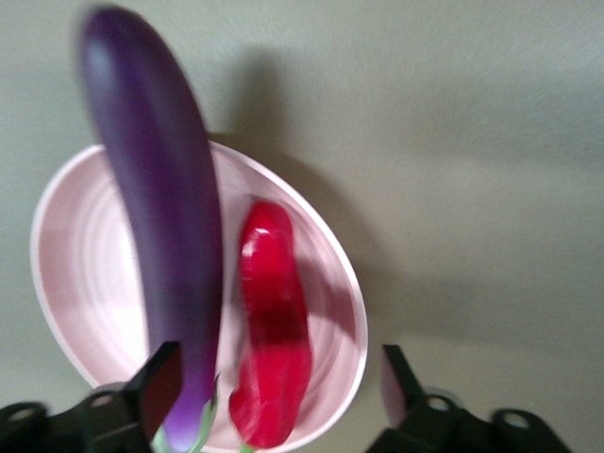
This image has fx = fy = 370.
Question: I'm checking: the pink plate at (67, 274) further than 50 centimetres from the camera?
Answer: no

Question: Nearer to camera: the spot at (315, 57), or the spot at (47, 182)?
Answer: Pretty sure it's the spot at (315, 57).

Question: What distance is the spot at (534, 207) from the camera at, in cm?
Answer: Close to 16.0 centimetres.

Question: As seen in the photo, which lies farther from the camera: the spot at (410, 310) or the spot at (480, 83)?
Answer: The spot at (410, 310), by depth.

Question: What is the depth value of the spot at (307, 28), in cm?
Answer: Roughly 15.7 centimetres.

Question: Can you tell how far the spot at (450, 46) is from the camera, in cm?
Answer: About 14.7 centimetres from the camera.

Question: How far off is the spot at (315, 57) from the pink plate at (67, 274), in cm?
Answer: About 19.1 centimetres.

Question: how far away is the spot at (480, 83) from the spot at (410, 310)
Answer in cm.
Answer: Somewhere around 11.2 centimetres.

